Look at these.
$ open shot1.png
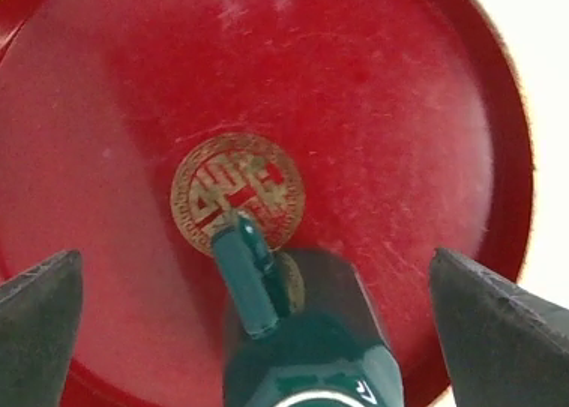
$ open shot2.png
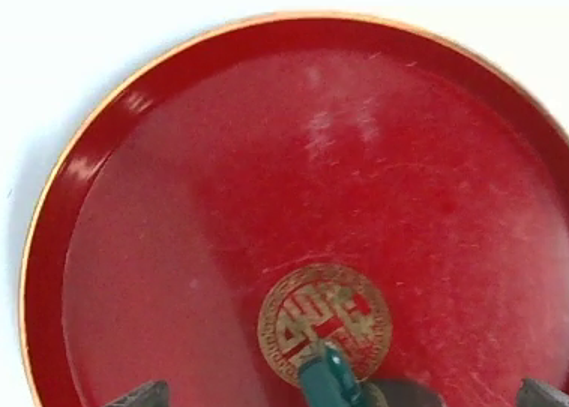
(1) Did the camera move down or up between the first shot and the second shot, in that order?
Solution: Up
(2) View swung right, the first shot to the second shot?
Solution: No
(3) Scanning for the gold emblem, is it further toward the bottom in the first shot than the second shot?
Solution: No
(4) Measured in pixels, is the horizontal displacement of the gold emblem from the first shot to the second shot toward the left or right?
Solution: Right
